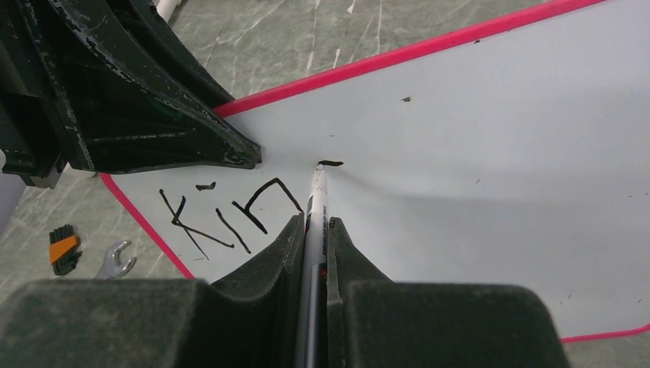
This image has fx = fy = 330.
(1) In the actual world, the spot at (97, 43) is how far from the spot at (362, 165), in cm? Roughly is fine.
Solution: Approx. 13 cm.
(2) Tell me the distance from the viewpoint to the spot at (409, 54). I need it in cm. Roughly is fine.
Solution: Approx. 16 cm.
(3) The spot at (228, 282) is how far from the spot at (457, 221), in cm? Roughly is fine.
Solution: Approx. 17 cm.
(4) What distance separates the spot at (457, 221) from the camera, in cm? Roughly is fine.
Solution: Approx. 21 cm.
